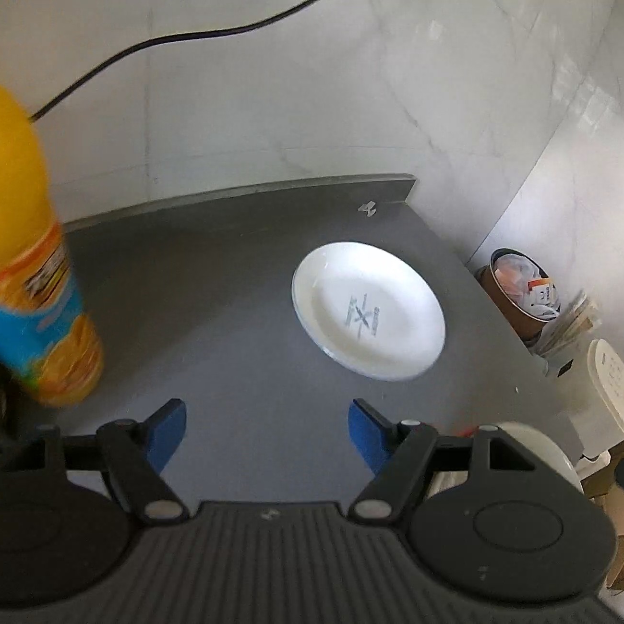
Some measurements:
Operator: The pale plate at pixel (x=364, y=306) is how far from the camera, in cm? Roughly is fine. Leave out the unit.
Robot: 39
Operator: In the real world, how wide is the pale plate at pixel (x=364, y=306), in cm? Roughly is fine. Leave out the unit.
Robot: 17
